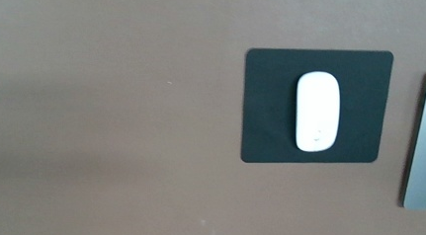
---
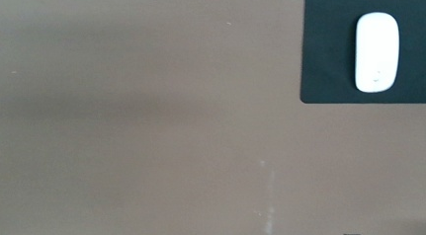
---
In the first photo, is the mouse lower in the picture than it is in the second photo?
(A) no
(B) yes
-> (B) yes
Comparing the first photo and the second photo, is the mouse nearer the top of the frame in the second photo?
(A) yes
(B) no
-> (A) yes
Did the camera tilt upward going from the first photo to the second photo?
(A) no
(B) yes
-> (A) no
